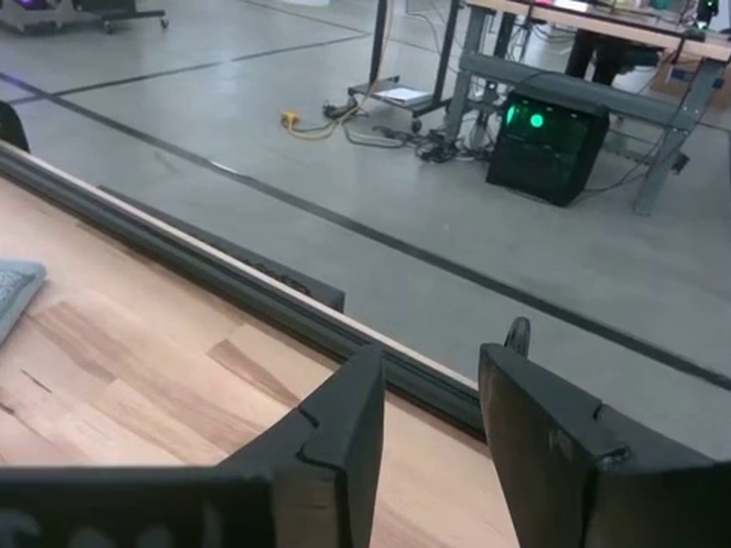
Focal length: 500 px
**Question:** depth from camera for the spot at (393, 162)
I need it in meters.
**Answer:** 2.705 meters from the camera.

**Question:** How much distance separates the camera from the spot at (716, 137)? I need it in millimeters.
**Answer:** Looks like 3779 millimeters.

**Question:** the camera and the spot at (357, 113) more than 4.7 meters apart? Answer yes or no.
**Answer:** No.

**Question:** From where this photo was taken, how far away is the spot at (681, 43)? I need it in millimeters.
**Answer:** The camera is 2080 millimeters from the spot at (681, 43).

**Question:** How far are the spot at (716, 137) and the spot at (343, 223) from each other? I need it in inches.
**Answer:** The distance is about 134.5 inches.

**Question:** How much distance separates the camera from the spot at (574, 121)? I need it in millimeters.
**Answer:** The camera is 2288 millimeters from the spot at (574, 121).

